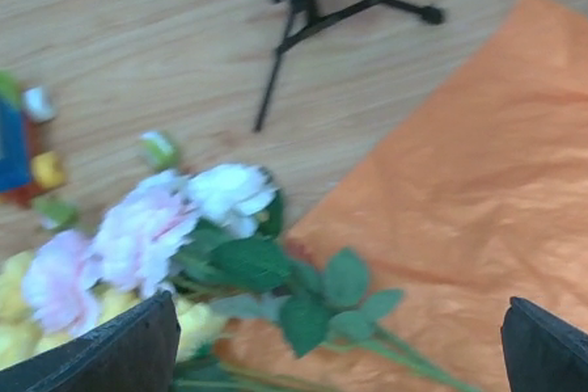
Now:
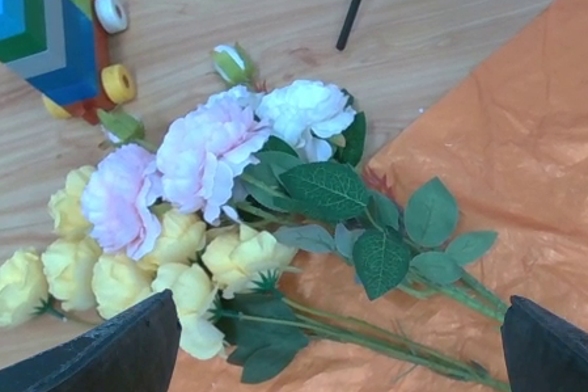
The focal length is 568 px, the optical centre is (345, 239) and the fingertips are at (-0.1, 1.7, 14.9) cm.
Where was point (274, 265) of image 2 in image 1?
[209, 333]
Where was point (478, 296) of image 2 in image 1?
[392, 346]
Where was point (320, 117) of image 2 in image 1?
[242, 197]
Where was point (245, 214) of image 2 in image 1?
[180, 288]
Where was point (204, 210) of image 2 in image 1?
[141, 288]
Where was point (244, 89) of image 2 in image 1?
[172, 173]
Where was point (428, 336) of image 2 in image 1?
[351, 385]
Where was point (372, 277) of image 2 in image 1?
[298, 336]
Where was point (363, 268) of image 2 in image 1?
[290, 329]
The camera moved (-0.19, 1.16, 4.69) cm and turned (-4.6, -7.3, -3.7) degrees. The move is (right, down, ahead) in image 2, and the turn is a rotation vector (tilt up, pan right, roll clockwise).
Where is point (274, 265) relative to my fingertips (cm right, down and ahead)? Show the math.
Match in image 1: (209, 333)
Lens distortion: small
Corrected for the turn = (209, 333) rotated by (4.6, 7.3, 3.7) degrees = (280, 279)
Shift in y = 279 - 265 = 14 px
Pixels from centre = 279 - 239 = 40 px
Depth = (focal length * move down - pixels from centre * move ahead) / shift = (568 * 1.16 - 40 * 4.69) / 14 = (658.88 - 187.6) / 14 = 471.28 / 14 = 33.7 cm
Right of the camera = (x - centre x) * depth / focal length = (274 - 345) * 33.7 / 568 = -4.2 cm
Down from the camera = (y - centre y) * depth / focal length = (265 - 239) * 33.7 / 568 = 1.5 cm
Offset = (right, down, depth) - fingertips = (-4.2, 1.5, 33.7) - (-0.1, 1.7, 14.9) = (-4.1, -0.2, 18.8) cm
Would the fingertips close on that exact spot? no
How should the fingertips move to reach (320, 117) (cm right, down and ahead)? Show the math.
Match in image 1: (242, 197)
Lens distortion: small
Corrected for the turn = (242, 197) rotated by (4.6, 7.3, 3.7) degrees = (319, 147)
Shift in y = 147 - 117 = 30 px
Pixels from centre = 147 - 239 = -92 px
Depth = (focal length * move down - pixels from centre * move ahead) / shift = (568 * 1.16 - (-92) * 4.69) / 30 = (658.88 - (-431.48)) / 30 = 1090.36 / 30 = 36.3 cm
Right of the camera = (x - centre x) * depth / focal length = (320 - 345) * 36.3 / 568 = -1.6 cm
Down from the camera = (y - centre y) * depth / focal length = (117 - 239) * 36.3 / 568 = -7.8 cm
Offset = (right, down, depth) - fingertips = (-1.6, -7.8, 36.3) - (-0.1, 1.7, 14.9) = (-1.5, -9.5, 21.4) cm
Would the fingertips close on that exact spot? no
